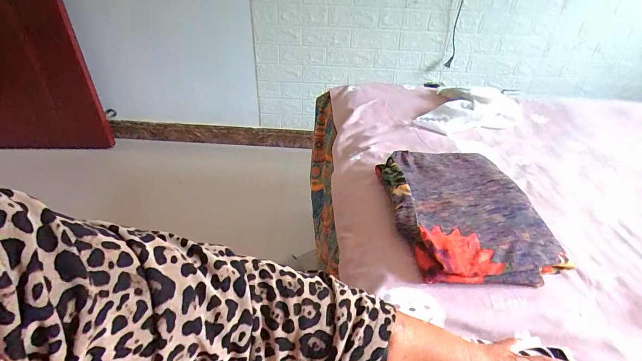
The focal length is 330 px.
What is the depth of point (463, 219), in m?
0.527
